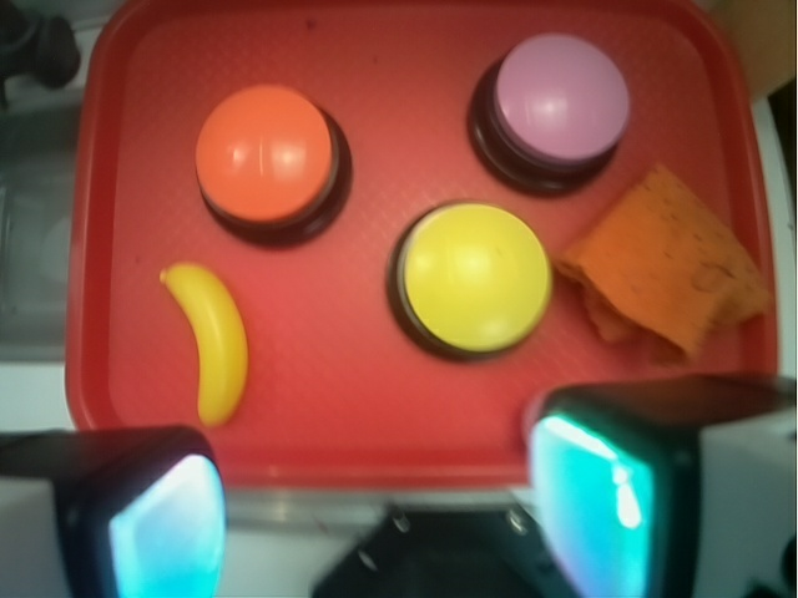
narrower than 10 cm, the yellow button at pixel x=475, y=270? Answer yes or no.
yes

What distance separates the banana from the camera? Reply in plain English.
It's roughly 21.2 cm from the lens.

